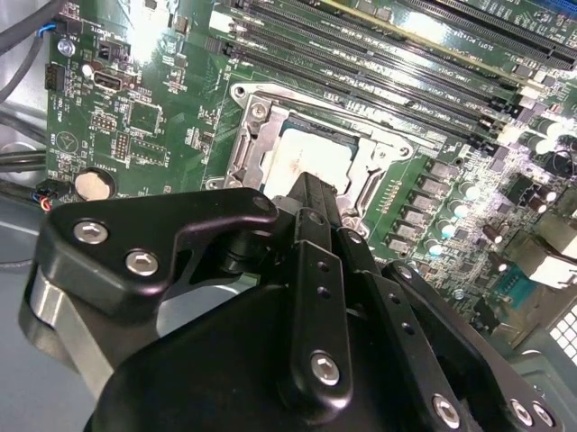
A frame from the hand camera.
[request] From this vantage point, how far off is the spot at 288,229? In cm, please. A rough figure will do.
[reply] 12cm
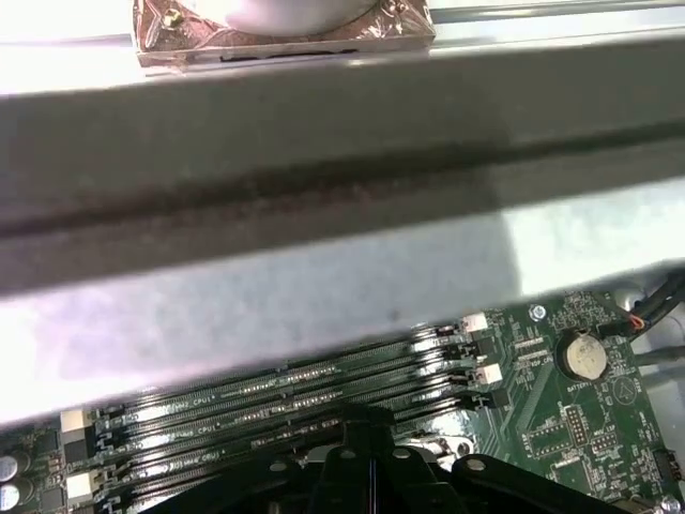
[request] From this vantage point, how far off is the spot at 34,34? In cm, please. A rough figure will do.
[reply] 21cm
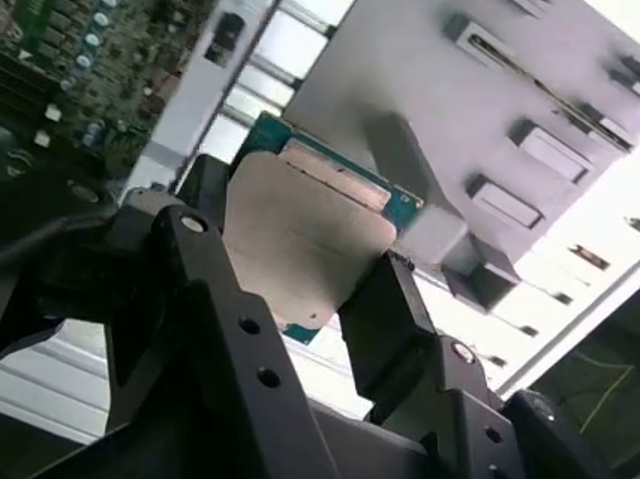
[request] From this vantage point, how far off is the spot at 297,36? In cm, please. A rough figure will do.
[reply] 39cm
